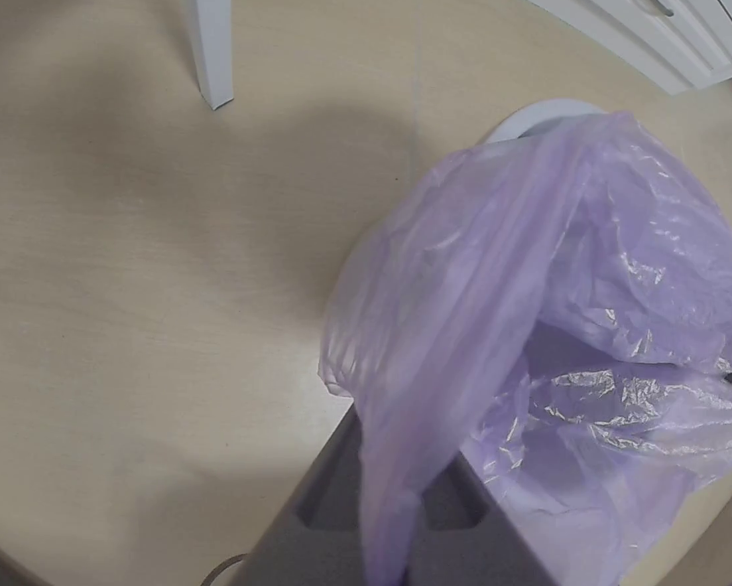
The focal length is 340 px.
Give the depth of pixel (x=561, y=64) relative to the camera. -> ~18.2 inches.
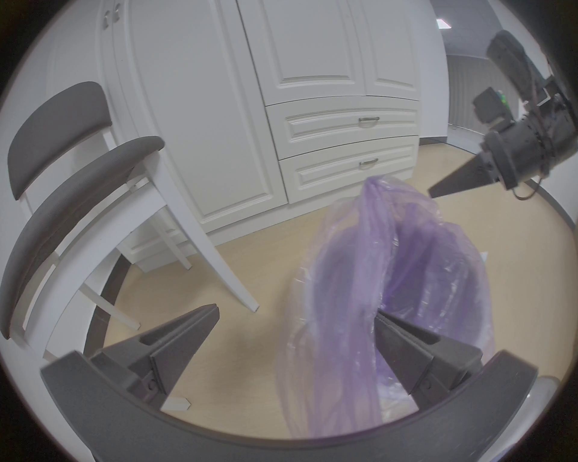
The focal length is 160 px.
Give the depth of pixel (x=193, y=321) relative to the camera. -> ~2.5 inches.
